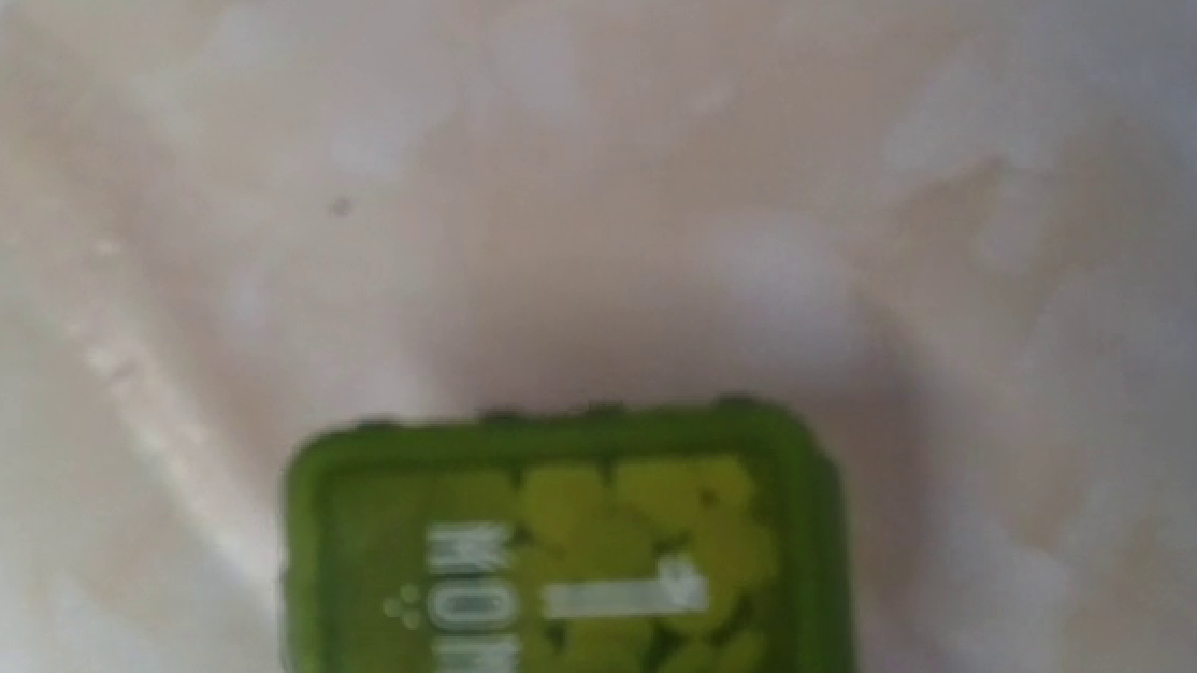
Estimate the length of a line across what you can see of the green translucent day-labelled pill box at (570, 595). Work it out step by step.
Actual size ≈ 4.1 cm
Opposite edges: (286, 595), (847, 595)
Size in pixels = 847 - 286 = 561 px
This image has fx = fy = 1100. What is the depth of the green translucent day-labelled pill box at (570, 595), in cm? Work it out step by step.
Distance from the camera = focal length × actual size / size in pixels = 1100 × 4.1 / 561 = 8.0 cm
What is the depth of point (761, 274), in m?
0.11
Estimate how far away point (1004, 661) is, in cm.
9.9
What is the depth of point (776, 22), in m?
0.11
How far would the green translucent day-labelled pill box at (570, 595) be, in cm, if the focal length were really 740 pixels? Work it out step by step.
Distance from the camera = focal length × actual size / size in pixels = 740 × 4.1 / 561 = 5.4 cm
